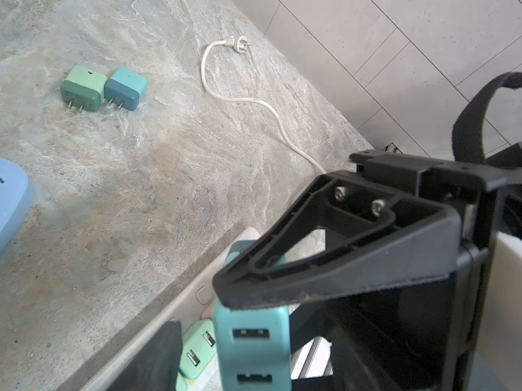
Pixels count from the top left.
If the white power strip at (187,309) were moved across to the opposite side of the gripper, which way would it go in the image, right or left?

right

Suppose the lens is sharp at the distance of the white power strip. Is the teal plug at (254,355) blurry from being in front of the focus or behind the focus?

in front of the focus

Is the sign of range_to(the teal plug) minus range_to(the white power strip) negative or positive?

negative

